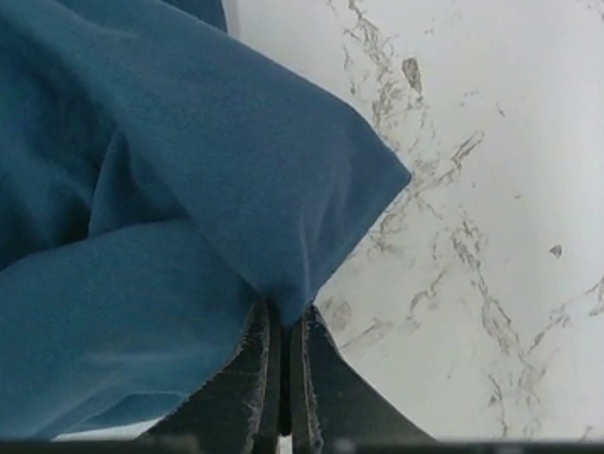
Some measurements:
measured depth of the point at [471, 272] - 27 centimeters.
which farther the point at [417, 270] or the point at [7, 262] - The point at [417, 270].
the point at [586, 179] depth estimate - 28 centimeters.
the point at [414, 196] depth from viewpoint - 27 centimeters.
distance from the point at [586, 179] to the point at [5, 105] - 23 centimeters.
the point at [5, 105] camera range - 19 centimeters.
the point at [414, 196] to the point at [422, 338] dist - 6 centimeters.
